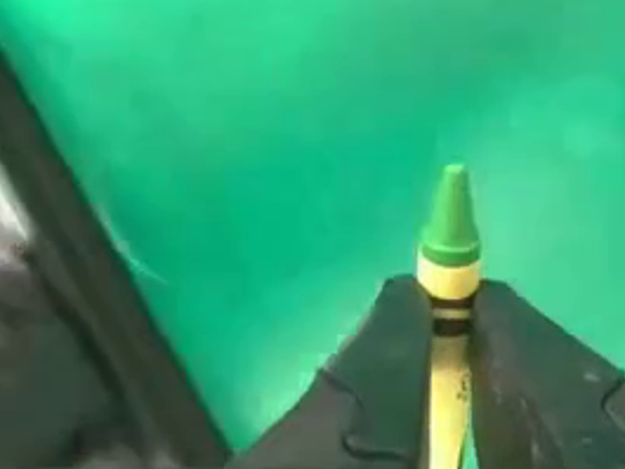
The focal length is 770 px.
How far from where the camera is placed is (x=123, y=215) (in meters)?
0.213

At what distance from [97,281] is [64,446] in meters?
0.042

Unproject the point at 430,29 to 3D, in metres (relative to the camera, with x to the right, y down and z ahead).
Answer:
(0.025, -0.043, 0.155)

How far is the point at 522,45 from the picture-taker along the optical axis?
0.147 metres

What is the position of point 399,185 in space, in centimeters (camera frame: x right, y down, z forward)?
(2.0, -1.1, 17.0)

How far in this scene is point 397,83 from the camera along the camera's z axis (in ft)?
0.532

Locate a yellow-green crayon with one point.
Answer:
(446, 368)

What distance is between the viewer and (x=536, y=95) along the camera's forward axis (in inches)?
5.85

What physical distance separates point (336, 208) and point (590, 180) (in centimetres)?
5.9

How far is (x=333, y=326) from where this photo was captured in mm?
191

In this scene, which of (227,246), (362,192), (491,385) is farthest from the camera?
(227,246)

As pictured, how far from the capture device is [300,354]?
19.9 cm

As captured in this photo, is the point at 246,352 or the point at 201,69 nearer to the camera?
the point at 201,69

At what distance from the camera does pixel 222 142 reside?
18.9 centimetres

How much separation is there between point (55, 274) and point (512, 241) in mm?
116

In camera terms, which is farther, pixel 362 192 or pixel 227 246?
pixel 227 246

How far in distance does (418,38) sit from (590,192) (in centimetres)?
4.7

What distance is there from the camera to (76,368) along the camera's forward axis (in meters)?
0.196
